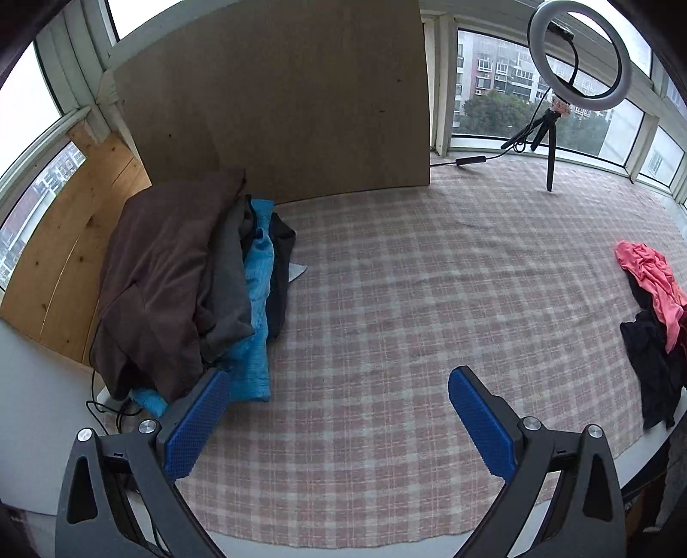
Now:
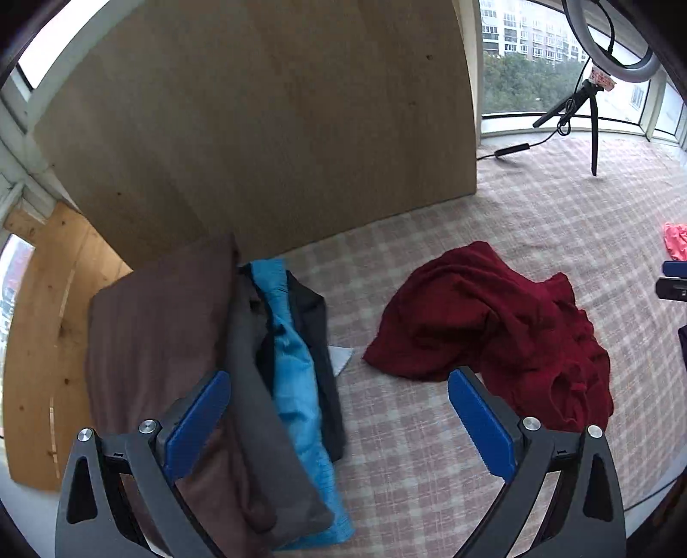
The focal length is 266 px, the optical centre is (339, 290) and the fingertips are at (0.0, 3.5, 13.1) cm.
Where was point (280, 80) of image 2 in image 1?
[292, 78]
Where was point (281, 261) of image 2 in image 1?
[272, 202]
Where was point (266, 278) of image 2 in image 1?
[259, 210]
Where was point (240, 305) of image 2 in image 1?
[237, 209]
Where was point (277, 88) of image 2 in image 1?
[289, 83]
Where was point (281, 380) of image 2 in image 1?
[250, 260]
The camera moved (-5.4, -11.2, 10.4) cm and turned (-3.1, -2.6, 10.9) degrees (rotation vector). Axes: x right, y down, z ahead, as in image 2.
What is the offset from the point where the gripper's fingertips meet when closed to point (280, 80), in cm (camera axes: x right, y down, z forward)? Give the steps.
In image 1: (292, 78)
Lens distortion: too large to triangulate
Depth ≈ 19.5 cm
Right of the camera ≈ -5.8 cm
Down from the camera ≈ -20.8 cm
Offset = (right, down, depth) - fingertips = (-5.8, -20.8, 19.5) - (0.0, 3.5, 13.1) = (-5.8, -24.3, 6.4) cm
Would the fingertips close on that exact spot? no
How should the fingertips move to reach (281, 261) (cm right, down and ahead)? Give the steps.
In image 1: (272, 202)
Lens distortion: too large to triangulate
Depth ≈ 30.5 cm
Right of the camera ≈ -6.8 cm
Down from the camera ≈ -3.5 cm
Offset = (right, down, depth) - fingertips = (-6.8, -3.5, 30.5) - (0.0, 3.5, 13.1) = (-6.8, -7.0, 17.4) cm
Would the fingertips close on that exact spot? no
